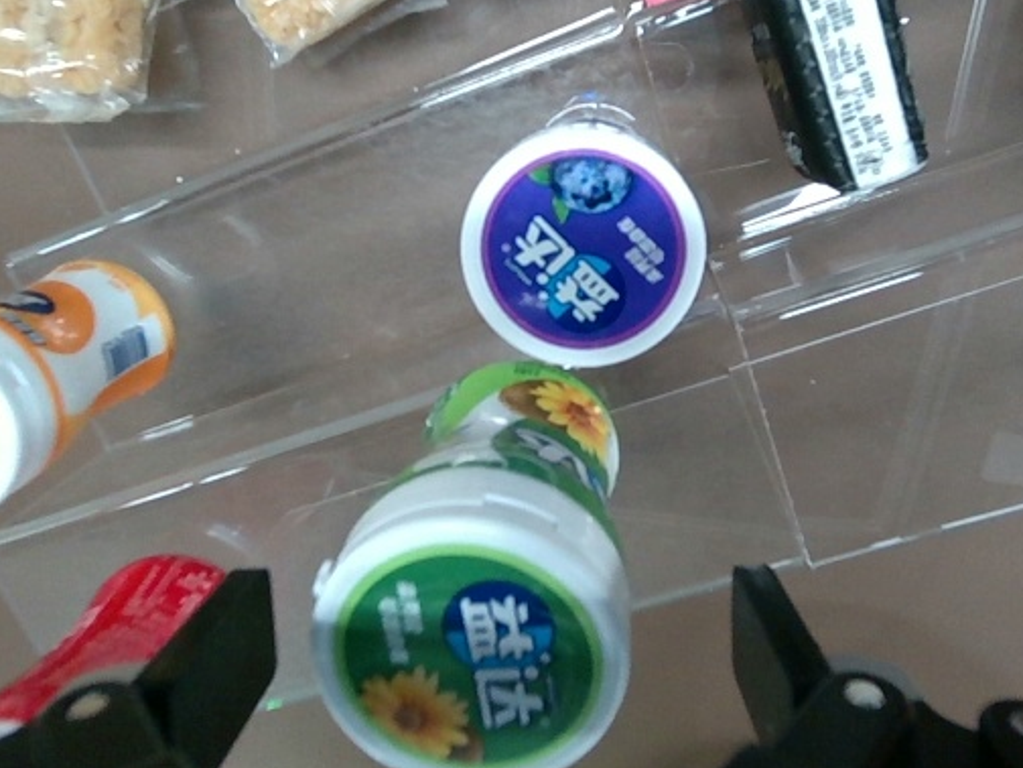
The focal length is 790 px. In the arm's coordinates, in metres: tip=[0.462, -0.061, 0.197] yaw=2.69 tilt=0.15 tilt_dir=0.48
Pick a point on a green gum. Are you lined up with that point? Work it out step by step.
Green gum: pixel (478, 622)
Going straight down, the gripper lands at: (510, 574)
Offset right in the image: about -0.001 m
Offset up in the image: about 0.007 m (measured in the arm's xy plane; from this camera angle, the point appears below the landing spot)
Image right, in the arm's axes = (cos(yaw), sin(yaw)) = (cos(2.69), sin(2.69)) = (-0.900, 0.436)
Image up, in the arm's axes = (-sin(yaw), cos(yaw)) = (-0.436, -0.900)
Move = offset right * image right + offset up * image up = -0.001 * (-0.900, 0.436) + 0.007 * (-0.436, -0.900) = (-0.002, -0.007) m
Goal = tip + move = (0.462, -0.061) + (-0.002, -0.007) = (0.460, -0.068) m
Distance to move = sqrt((-0.002)^2 + (-0.007)^2) = 0.007 m
Lined up (within 0.02 m)? 0.007 < 0.02, so yes
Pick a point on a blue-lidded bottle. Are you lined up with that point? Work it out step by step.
Blue-lidded bottle: pixel (585, 244)
Going straight down, the gripper lands at: (510, 574)
Offset right in the image: about 0.013 m
Offset up in the image: about 0.060 m
Image right, in the arm's axes = (cos(yaw), sin(yaw)) = (cos(2.69), sin(2.69)) = (-0.900, 0.436)
Image up, in the arm's axes = (-sin(yaw), cos(yaw)) = (-0.436, -0.900)
Move = offset right * image right + offset up * image up = 0.013 * (-0.900, 0.436) + 0.060 * (-0.436, -0.900) = (-0.038, -0.048) m
Goal = tip + move = (0.462, -0.061) + (-0.038, -0.048) = (0.424, -0.109) m
Distance to move = sqrt((-0.038)^2 + (-0.048)^2) = 0.061 m
Lined up (within 0.02 m)? 0.061 >= 0.02, so no
